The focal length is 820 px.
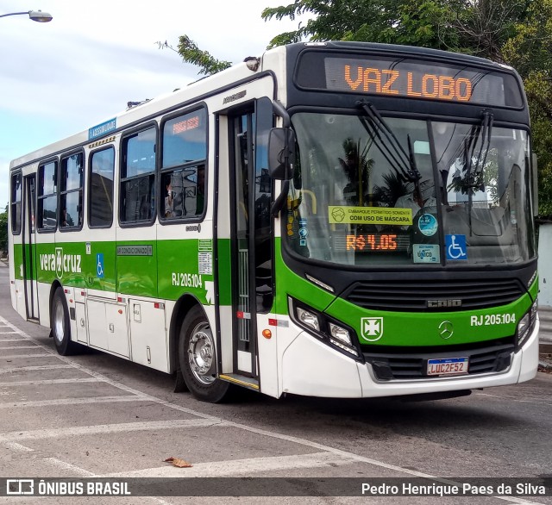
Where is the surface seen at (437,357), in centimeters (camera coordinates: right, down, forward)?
(143, 93, 723)

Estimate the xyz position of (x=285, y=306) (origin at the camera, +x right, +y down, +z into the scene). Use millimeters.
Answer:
(86, 466, 7059)

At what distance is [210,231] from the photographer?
27.5ft

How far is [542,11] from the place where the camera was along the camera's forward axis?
14.4 meters

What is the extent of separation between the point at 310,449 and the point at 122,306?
184 inches

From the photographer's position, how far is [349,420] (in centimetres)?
798

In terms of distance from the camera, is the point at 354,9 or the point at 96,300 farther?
the point at 354,9

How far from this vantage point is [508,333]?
762cm

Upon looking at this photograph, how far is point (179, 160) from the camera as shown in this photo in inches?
362

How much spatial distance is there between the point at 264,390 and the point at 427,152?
2608 mm

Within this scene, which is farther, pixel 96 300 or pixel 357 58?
pixel 96 300

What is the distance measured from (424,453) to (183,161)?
13.9 ft

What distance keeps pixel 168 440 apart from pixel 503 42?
512 inches

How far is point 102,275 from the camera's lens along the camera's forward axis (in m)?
11.5

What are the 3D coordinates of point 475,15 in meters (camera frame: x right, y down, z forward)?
(4.13, -4.90, 16.91)

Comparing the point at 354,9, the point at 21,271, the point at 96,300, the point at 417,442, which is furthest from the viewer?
the point at 354,9

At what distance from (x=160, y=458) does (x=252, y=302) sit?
1824 mm

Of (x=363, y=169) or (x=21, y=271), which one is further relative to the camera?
(x=21, y=271)

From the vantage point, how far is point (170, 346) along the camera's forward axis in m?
9.37

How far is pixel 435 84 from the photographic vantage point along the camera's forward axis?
7.62m

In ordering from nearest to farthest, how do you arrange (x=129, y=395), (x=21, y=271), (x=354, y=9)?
(x=129, y=395) < (x=21, y=271) < (x=354, y=9)

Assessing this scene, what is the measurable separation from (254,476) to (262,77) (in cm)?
362

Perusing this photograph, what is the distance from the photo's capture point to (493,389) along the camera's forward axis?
10.2 metres
